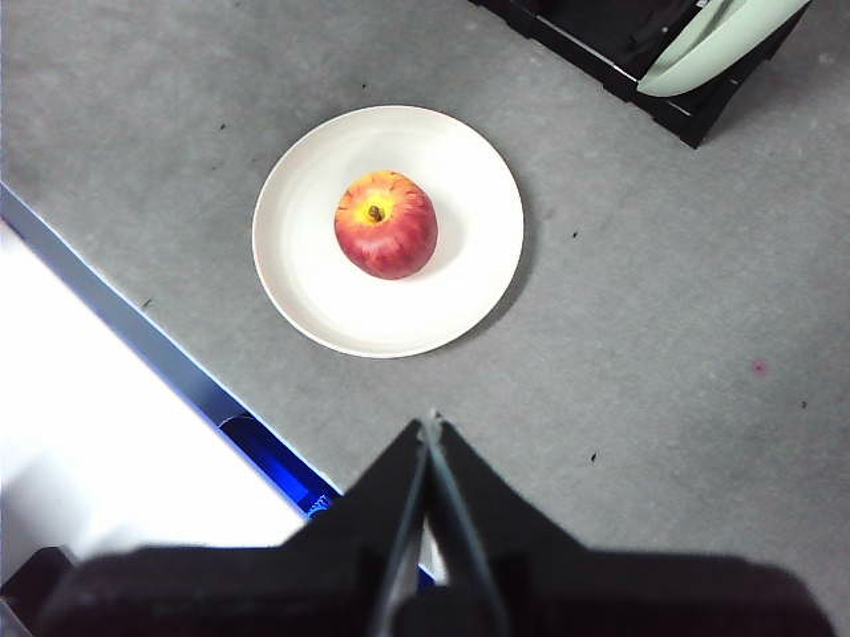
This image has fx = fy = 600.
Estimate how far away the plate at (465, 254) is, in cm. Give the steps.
True size ~ 20.2 cm
Edge pixels: (251, 232), (523, 232)
Apparent size = 523 - 251 = 272 px
Depth = focal length * true size / apparent size = 600 * 20.2 / 272 = 44.6 cm
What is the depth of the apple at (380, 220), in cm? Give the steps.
True size ~ 7.3 cm
Edge pixels: (346, 189), (427, 261)
Apparent size = sqrt((427 - 346)**2 + (261 - 189)**2) = 108 px
Depth = focal length * true size / apparent size = 600 * 7.3 / 108 = 40.6 cm
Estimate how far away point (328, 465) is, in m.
0.419
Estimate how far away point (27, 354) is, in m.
0.449
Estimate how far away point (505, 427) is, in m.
0.420
